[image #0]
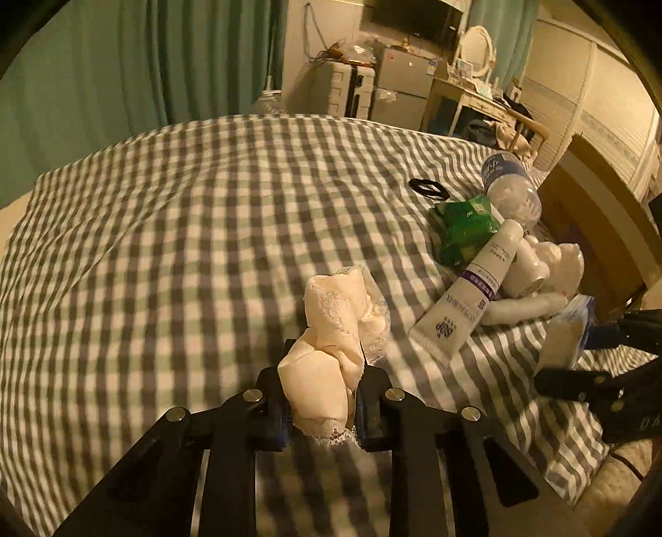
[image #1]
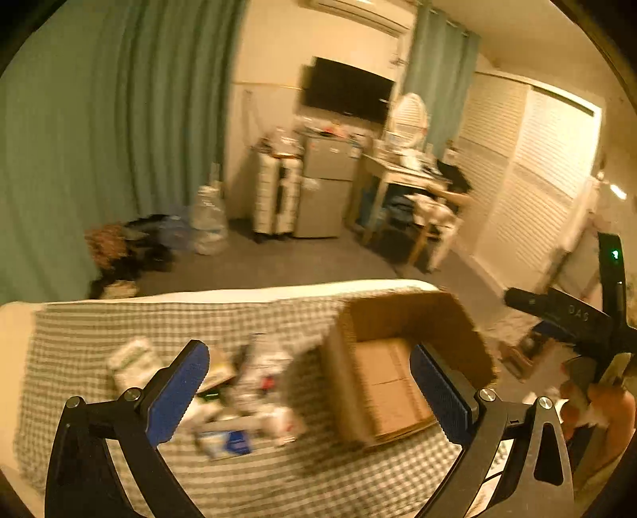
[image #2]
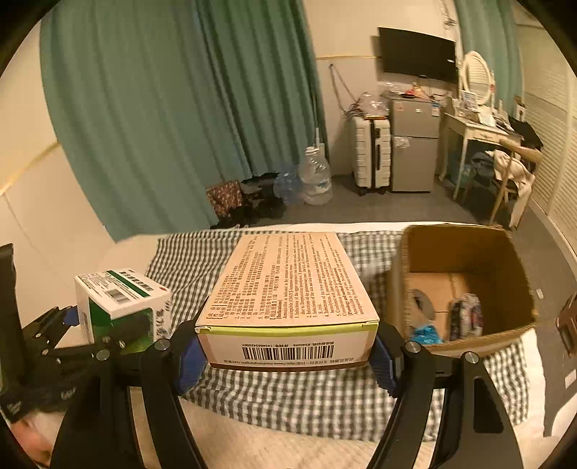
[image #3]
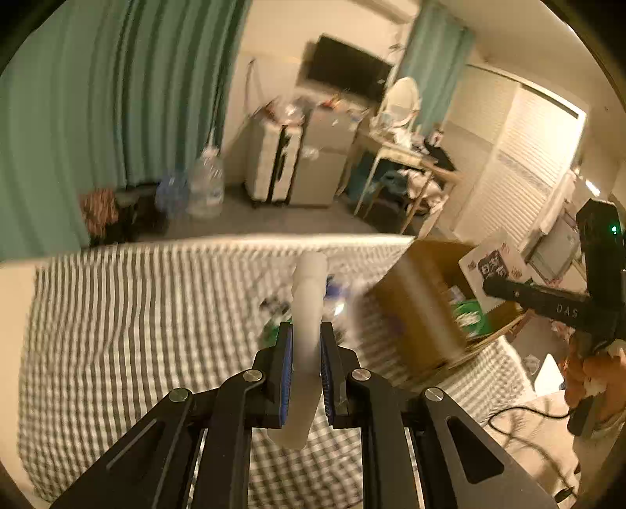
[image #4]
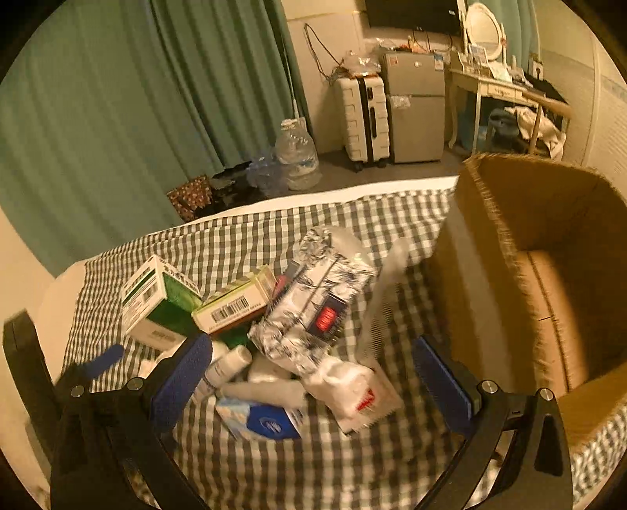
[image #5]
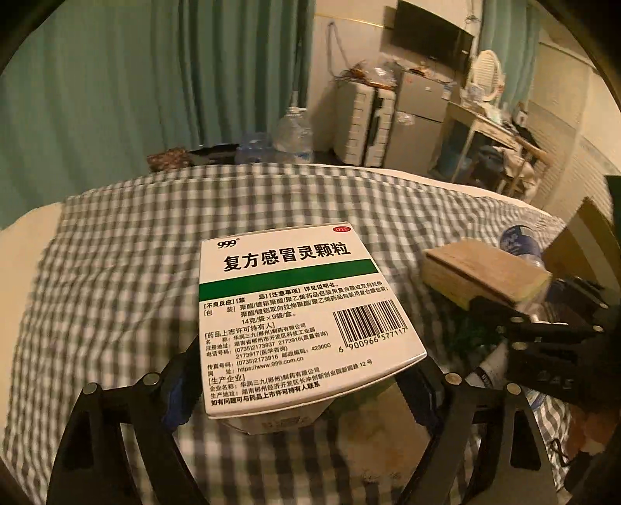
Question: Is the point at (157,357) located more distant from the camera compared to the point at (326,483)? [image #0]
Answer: Yes

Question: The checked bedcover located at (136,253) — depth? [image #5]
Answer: 196 millimetres

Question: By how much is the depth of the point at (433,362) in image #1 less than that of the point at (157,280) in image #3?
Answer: 271 millimetres

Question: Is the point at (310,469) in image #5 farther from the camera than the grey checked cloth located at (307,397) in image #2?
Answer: No

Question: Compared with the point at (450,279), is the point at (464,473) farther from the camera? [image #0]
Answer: No

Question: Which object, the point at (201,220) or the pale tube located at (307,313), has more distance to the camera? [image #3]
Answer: The point at (201,220)

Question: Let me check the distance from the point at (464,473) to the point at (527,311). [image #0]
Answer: 162 millimetres

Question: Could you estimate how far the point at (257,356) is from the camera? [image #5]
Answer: 72 millimetres

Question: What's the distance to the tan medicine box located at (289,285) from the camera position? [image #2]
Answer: 99 millimetres

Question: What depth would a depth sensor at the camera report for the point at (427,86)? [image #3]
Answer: 1619 millimetres

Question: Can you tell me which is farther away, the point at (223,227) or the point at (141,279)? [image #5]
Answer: The point at (223,227)

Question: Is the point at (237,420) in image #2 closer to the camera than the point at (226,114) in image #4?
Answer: Yes

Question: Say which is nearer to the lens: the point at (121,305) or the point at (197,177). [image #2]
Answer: The point at (121,305)

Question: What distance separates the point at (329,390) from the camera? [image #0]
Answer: 84 millimetres

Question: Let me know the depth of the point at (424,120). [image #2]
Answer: 1224 millimetres

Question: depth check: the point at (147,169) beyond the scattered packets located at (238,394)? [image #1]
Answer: Yes

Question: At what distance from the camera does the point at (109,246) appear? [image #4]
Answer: 776 millimetres

